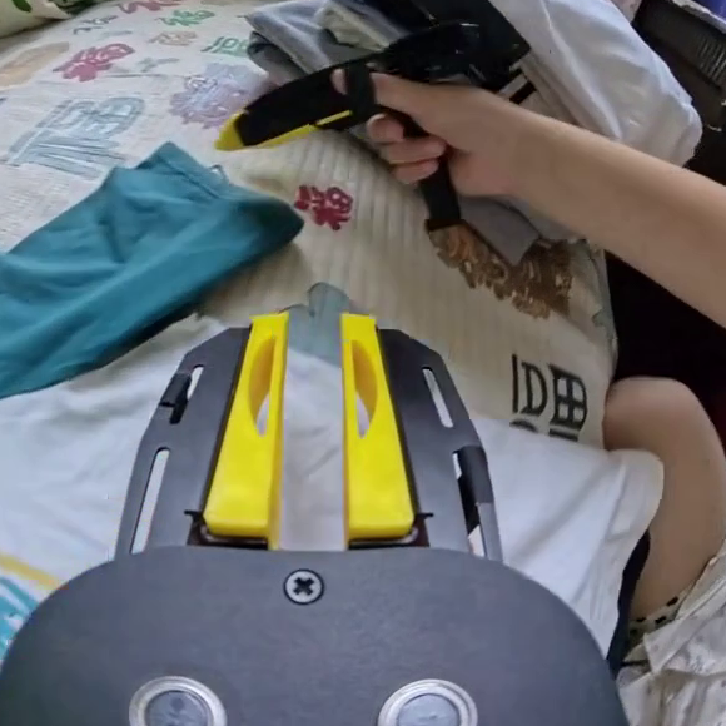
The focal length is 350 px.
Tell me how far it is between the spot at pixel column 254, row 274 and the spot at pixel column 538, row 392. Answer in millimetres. 255 mm
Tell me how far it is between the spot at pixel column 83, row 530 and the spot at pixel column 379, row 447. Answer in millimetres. 197 mm
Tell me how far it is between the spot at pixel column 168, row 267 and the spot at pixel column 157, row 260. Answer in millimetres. 12 mm
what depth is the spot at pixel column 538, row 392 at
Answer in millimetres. 287 mm
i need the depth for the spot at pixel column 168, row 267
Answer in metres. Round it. 0.22 m
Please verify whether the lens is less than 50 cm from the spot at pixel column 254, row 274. yes
